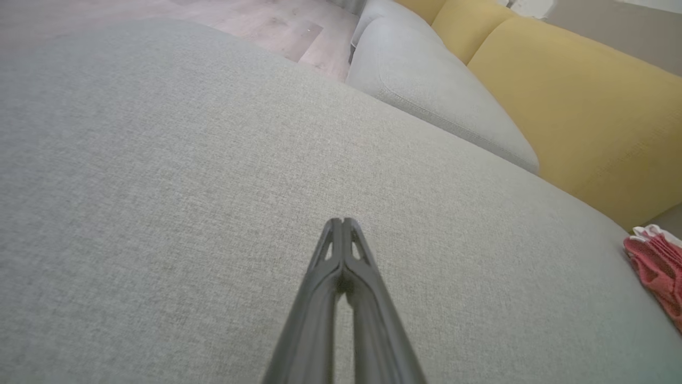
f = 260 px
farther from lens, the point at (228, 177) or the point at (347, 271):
The point at (228, 177)
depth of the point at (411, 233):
223 mm
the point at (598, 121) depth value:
673 mm
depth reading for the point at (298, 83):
338 mm
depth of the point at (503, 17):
1371 mm
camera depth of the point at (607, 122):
649 mm
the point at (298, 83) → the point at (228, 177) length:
204 mm
